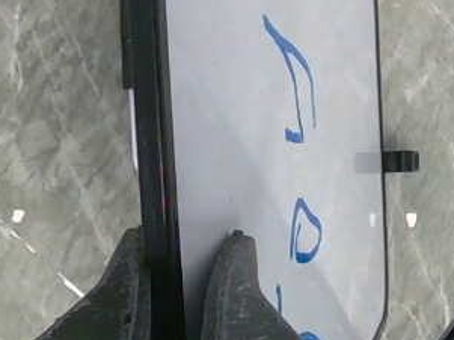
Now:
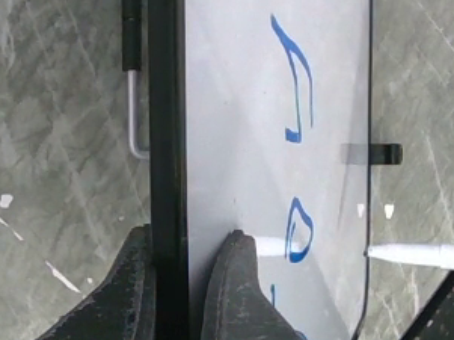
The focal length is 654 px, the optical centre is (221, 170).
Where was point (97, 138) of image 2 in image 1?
[103, 154]
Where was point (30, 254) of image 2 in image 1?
[43, 265]
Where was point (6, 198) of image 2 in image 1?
[18, 213]
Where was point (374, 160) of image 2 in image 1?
[391, 168]
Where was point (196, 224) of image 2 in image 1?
moved
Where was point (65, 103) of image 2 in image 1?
[71, 123]
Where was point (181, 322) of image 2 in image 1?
on the gripper
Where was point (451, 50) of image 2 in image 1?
out of view
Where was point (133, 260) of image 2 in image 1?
on the gripper
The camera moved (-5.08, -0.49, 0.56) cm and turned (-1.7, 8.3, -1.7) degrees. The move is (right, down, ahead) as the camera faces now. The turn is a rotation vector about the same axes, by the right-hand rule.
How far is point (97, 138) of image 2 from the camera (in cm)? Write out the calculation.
Match in image 1: (103, 154)
Lens distortion: small
Corrected for the turn = (103, 154) rotated by (1.7, -8.3, 1.7) degrees = (2, 128)
Shift in x = 2 - 97 = -95 px
Pixels from centre = 2 - 221 = -219 px
Depth = (focal length × move right - pixels from centre × move ahead) / shift = (654 × (-5.08) - (-219) × 0.56) / (-95) = (-3322.32 - (-122.64)) / (-95) = -3199.68 / (-95) = 33.7 cm
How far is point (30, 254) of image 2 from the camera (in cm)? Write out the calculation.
Match in image 1: (43, 265)
Lens distortion: small
Corrected for the turn = (43, 265) rotated by (1.7, -8.3, 1.7) degrees = (-65, 243)
Shift in x = -65 - 30 = -95 px
Pixels from centre = -65 - 221 = -286 px
Depth = (focal length × move right - pixels from centre × move ahead) / shift = (654 × (-5.08) - (-286) × 0.56) / (-95) = (-3322.32 - (-160.16)) / (-95) = -3162.16 / (-95) = 33.3 cm
